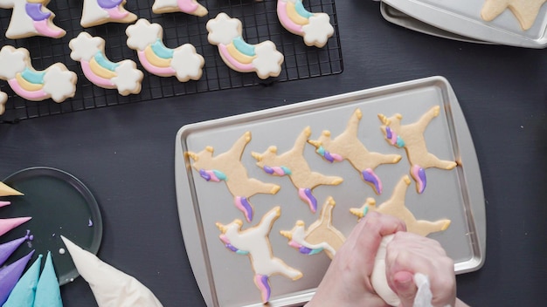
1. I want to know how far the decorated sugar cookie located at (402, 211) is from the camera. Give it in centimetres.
105.7 centimetres from the camera.
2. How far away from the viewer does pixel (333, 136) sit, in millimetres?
Its depth is about 1070 millimetres.
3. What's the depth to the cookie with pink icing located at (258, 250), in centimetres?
It's 106.5 centimetres away.
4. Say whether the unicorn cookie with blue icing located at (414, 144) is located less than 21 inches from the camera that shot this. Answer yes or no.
No
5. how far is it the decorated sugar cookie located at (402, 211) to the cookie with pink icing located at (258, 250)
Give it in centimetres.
roughly 19.8 centimetres
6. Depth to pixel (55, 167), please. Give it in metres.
That's 1.101 metres.
